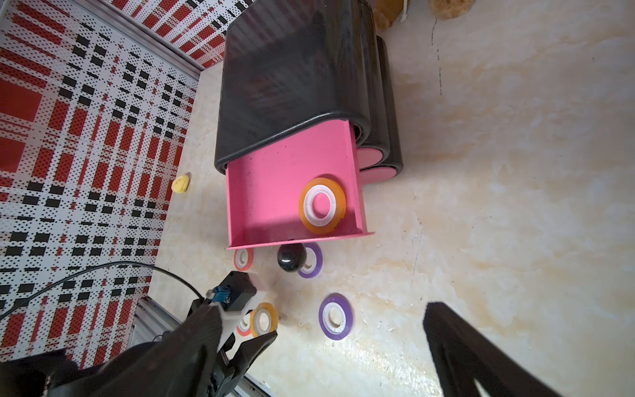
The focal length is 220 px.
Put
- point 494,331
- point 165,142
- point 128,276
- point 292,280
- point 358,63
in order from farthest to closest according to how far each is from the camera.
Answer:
point 165,142 → point 128,276 → point 292,280 → point 494,331 → point 358,63

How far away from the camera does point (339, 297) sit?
0.34m

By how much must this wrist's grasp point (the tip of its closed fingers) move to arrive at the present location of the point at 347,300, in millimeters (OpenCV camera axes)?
(42, 96, 236)

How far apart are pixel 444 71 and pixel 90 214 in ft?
2.84

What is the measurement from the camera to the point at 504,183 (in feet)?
0.85

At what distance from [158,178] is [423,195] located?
0.78 meters

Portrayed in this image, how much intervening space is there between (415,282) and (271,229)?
0.20 metres

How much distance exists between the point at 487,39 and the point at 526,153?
0.16 meters

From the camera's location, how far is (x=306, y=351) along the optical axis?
351 millimetres

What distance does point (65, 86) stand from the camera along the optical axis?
1.822ft

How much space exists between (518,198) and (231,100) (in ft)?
1.16

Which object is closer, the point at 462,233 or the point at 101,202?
the point at 462,233

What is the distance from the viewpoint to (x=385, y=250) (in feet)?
1.04

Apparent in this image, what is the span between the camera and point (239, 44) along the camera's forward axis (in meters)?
0.29

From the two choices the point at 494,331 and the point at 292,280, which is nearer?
the point at 494,331

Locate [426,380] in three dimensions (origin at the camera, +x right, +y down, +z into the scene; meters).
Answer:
(0.125, 0.203, 0.261)

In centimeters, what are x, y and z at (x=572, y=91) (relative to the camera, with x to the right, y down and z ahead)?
(27.7, -10.6, 24.3)

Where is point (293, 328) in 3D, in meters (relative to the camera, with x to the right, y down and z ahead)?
(-0.043, 0.207, 0.372)

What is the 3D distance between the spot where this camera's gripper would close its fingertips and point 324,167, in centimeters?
16.7

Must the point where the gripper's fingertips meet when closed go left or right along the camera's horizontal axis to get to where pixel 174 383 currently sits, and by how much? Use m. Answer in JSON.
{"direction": "left", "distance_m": 0.052}

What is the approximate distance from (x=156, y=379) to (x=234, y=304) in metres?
0.21

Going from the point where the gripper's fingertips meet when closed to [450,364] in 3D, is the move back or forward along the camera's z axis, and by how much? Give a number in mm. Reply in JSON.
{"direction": "back", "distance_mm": 18}

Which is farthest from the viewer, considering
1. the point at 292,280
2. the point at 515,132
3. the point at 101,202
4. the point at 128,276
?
the point at 128,276

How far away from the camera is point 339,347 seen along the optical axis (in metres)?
0.32

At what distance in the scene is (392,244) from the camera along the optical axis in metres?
0.31

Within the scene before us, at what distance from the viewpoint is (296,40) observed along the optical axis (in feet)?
0.75
